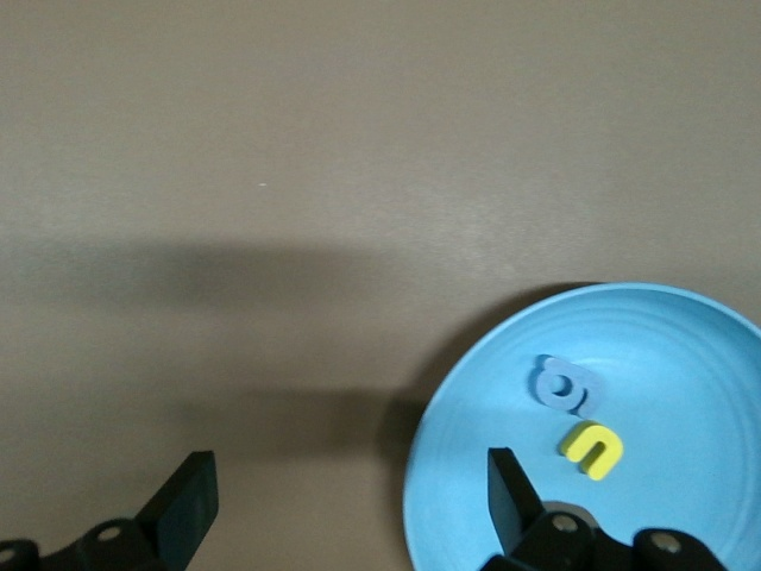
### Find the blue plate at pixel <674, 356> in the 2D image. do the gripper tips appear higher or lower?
The gripper tips are lower in the 2D image.

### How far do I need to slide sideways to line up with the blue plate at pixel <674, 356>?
15.2 centimeters to the right, approximately.

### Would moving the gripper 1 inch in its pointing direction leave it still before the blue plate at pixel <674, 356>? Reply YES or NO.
YES

